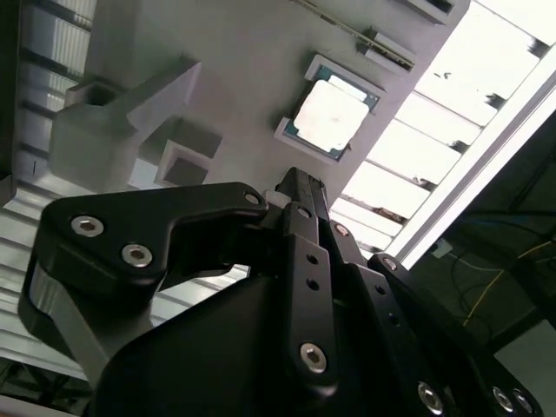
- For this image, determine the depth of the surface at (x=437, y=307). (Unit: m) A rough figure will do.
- Approx. 0.10 m
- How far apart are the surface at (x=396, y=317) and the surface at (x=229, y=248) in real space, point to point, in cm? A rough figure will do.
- Approx. 5 cm
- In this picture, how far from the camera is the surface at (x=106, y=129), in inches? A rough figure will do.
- Approx. 5 in
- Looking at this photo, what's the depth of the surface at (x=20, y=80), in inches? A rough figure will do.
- Approx. 10 in
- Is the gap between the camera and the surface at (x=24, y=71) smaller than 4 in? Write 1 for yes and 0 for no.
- 0
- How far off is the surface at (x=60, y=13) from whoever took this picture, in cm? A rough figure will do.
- Approx. 23 cm
